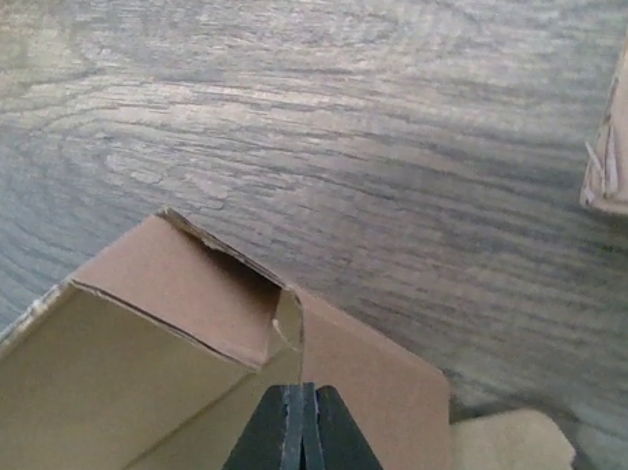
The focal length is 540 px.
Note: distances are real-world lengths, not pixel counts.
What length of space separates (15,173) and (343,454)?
334 millimetres

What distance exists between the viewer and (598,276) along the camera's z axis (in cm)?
17.4

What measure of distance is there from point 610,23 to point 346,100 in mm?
102

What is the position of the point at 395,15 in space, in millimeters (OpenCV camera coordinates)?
(35, -95, 231)

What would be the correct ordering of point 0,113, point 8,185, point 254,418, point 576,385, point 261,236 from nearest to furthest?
point 254,418
point 576,385
point 261,236
point 8,185
point 0,113

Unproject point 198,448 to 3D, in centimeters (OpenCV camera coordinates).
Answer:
(-4.7, 8.7, 21.6)

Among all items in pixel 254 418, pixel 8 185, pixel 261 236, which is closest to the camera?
pixel 254 418

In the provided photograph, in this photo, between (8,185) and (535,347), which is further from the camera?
(8,185)

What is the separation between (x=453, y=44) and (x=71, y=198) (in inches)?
8.66

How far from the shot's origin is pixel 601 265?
17.5 cm

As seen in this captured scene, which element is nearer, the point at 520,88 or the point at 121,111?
the point at 520,88

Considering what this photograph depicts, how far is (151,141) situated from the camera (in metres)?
0.282

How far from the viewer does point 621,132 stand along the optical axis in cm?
16.1

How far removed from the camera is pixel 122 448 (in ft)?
0.690

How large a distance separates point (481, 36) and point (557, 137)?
53 millimetres

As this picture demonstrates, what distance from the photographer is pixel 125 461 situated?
0.727ft

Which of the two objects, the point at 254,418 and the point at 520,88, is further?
the point at 520,88

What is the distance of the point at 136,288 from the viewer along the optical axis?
0.121 m

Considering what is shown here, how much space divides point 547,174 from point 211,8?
0.196m

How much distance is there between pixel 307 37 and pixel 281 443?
0.707 ft

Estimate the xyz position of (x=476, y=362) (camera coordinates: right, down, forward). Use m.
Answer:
(0.055, 0.043, 0.185)

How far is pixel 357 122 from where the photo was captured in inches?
8.97

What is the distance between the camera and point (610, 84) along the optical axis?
0.186 metres
